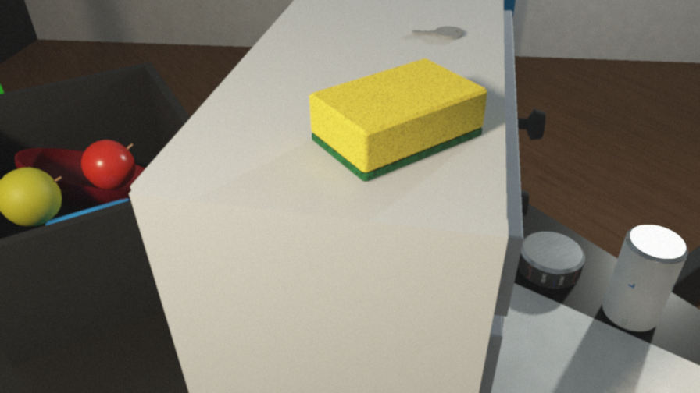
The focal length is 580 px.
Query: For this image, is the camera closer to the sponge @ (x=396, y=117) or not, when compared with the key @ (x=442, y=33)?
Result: Yep
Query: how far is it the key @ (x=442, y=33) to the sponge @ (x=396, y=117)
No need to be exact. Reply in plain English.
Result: In the real scene, the key @ (x=442, y=33) and the sponge @ (x=396, y=117) are separated by 23 cm, point to point.
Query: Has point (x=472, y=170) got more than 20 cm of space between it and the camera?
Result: Yep
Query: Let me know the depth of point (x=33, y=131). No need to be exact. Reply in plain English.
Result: The camera's distance to point (x=33, y=131) comes out to 94 cm.
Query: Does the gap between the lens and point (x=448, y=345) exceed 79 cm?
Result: Nope
